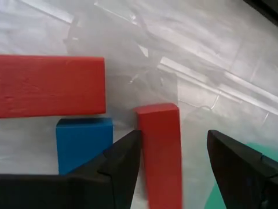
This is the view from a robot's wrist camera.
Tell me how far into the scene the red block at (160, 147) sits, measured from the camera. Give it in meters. around 0.112 meters
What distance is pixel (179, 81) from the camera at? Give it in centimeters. around 12.3 centimeters
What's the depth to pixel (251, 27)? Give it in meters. around 0.124 meters
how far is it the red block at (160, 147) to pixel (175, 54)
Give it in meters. around 0.058 meters
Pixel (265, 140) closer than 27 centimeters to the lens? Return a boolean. true
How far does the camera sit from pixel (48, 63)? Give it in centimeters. around 9.1 centimeters
